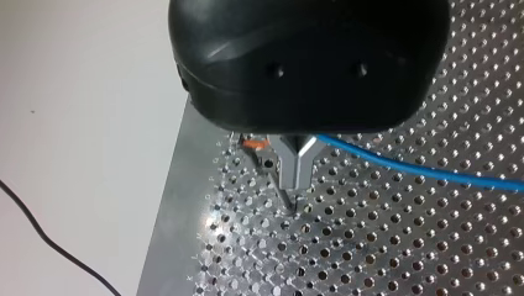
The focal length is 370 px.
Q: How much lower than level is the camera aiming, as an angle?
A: Roughly 64 degrees
